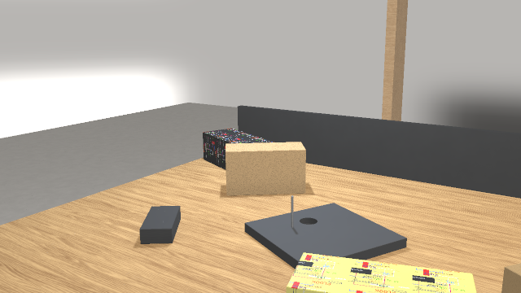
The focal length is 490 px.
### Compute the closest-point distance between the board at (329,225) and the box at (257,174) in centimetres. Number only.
12.1

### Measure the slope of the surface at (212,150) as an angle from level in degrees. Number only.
90

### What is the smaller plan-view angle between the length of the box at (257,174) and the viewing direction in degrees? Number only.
87

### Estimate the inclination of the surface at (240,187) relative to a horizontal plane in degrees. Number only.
90

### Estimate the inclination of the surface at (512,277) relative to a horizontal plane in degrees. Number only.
90

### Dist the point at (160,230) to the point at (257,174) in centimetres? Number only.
31.0

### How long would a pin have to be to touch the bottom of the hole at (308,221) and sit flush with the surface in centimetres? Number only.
1.2

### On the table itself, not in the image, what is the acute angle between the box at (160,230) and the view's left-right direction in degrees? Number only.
88

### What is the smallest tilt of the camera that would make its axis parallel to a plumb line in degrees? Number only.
76

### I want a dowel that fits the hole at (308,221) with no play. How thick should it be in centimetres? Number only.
3.4

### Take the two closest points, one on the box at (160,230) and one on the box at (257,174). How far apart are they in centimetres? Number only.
16.1

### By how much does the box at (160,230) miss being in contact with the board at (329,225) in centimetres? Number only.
12.9

